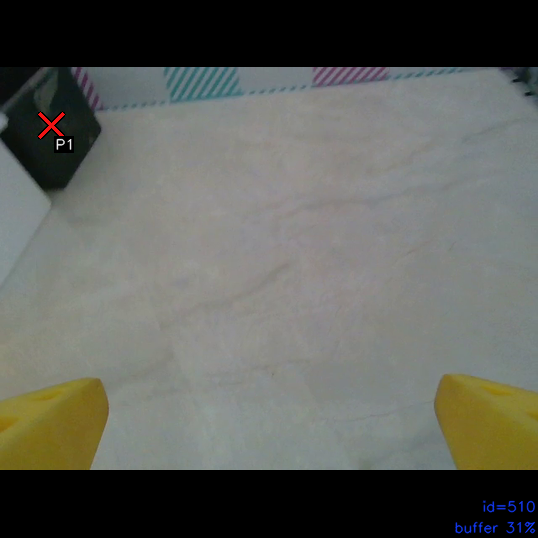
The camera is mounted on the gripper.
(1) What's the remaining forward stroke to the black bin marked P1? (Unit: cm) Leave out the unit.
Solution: 24.0
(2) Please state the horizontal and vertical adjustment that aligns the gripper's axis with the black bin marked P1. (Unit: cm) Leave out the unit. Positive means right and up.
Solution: [-18.8, 5.9]
